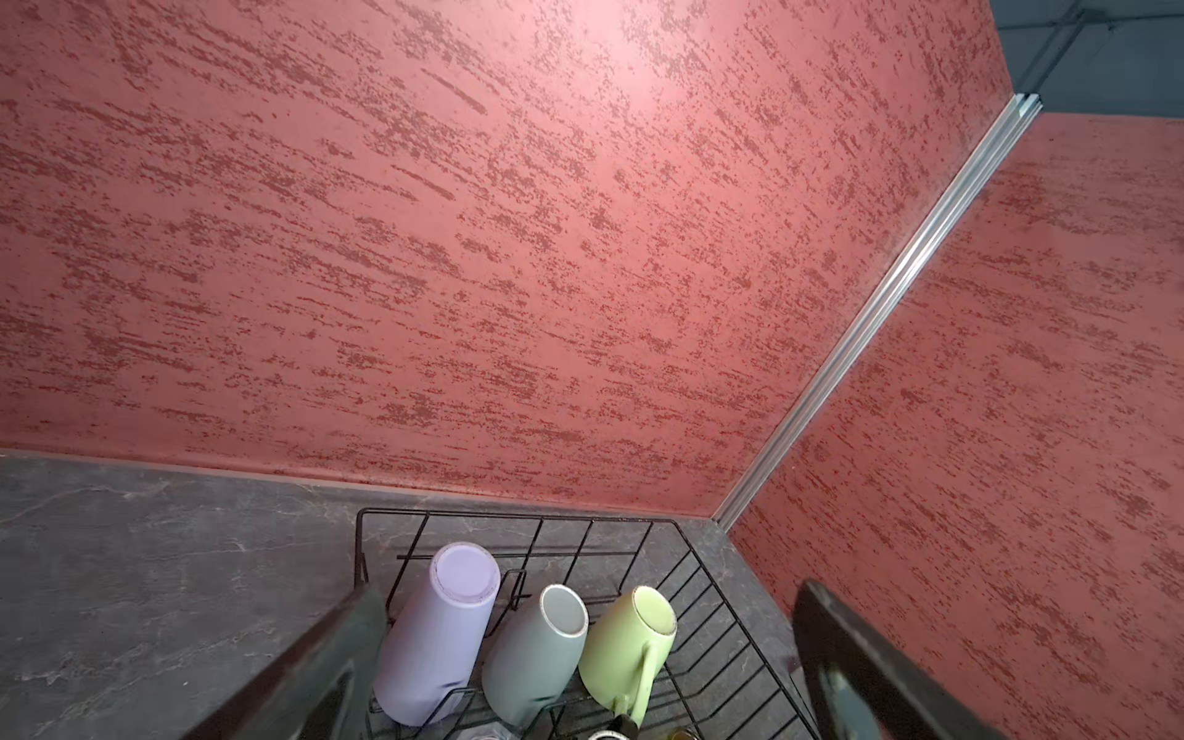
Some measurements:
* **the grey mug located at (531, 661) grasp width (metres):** 0.077
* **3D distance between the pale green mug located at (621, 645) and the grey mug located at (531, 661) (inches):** 4.3
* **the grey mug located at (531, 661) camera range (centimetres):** 37.3
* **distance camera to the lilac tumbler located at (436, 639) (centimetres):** 32.6
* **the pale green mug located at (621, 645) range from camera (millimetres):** 436
